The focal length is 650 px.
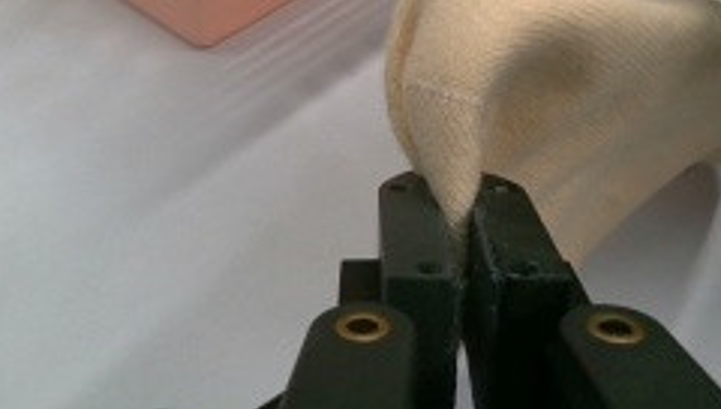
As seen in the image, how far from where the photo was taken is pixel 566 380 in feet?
0.226

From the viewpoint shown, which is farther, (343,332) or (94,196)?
(94,196)

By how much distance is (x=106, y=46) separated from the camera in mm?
182

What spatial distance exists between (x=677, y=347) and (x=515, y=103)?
0.053m

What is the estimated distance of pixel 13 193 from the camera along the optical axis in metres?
0.146

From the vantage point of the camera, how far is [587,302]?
81mm

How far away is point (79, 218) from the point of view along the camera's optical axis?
0.477 ft

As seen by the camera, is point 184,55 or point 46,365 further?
point 184,55

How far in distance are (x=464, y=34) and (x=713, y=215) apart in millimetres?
130

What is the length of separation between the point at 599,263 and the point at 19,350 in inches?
5.29

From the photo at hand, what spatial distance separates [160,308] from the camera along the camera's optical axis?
0.445 feet

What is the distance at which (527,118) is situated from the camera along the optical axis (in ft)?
0.368

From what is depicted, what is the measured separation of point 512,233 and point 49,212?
106 mm

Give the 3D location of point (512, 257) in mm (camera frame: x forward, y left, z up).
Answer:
(81, -19, -7)

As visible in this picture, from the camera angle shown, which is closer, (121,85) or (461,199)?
(461,199)

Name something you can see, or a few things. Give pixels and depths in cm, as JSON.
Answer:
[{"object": "sock", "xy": [578, 106], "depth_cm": 11.7}]

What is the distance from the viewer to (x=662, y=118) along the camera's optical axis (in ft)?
0.453

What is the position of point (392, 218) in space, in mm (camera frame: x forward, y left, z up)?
(93, -5, -2)
